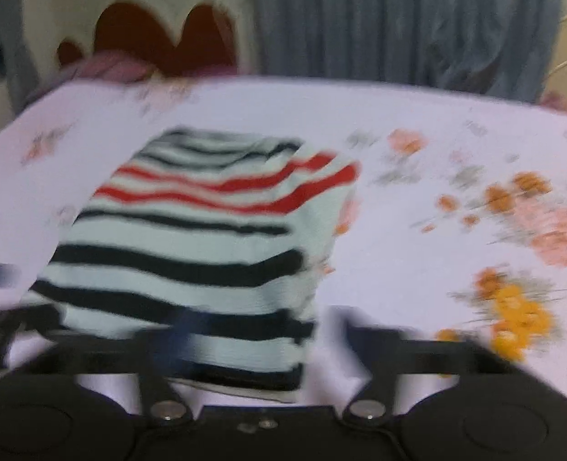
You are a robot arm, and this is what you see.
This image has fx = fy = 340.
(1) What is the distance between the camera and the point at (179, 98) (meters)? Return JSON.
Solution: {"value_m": 0.567}
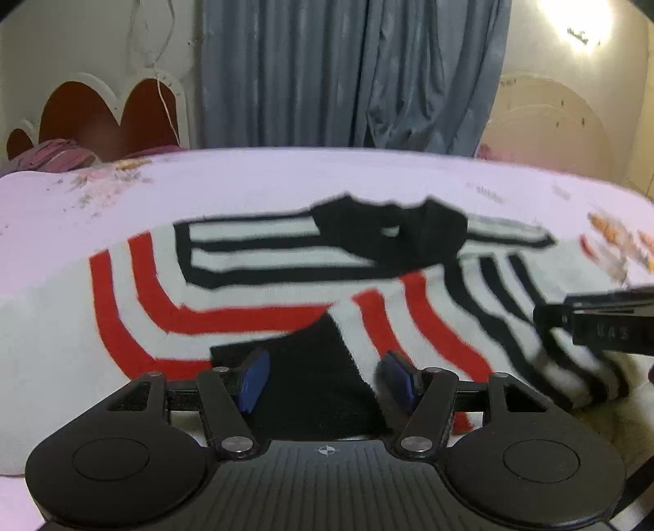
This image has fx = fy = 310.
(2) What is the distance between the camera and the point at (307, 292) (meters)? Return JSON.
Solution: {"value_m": 0.205}
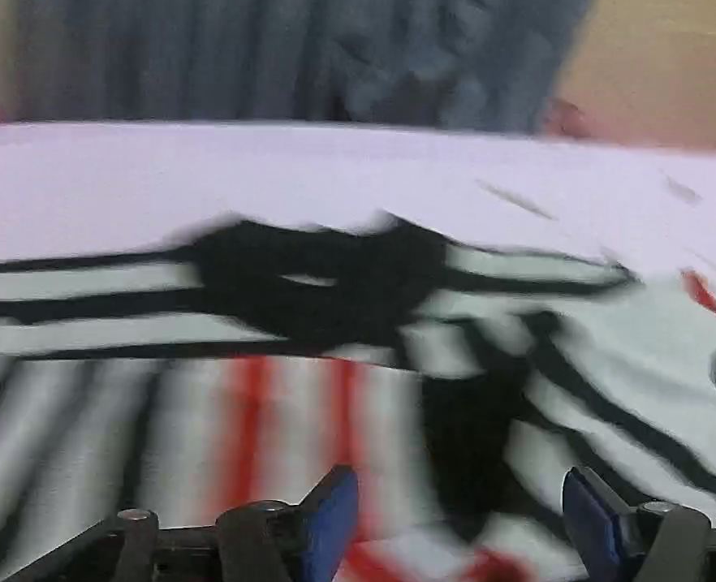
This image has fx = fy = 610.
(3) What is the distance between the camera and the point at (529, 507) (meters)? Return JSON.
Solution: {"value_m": 0.207}
